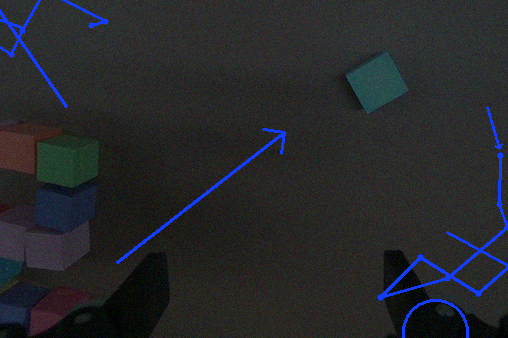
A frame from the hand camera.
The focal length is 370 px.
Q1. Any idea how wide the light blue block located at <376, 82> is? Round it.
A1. 6 cm

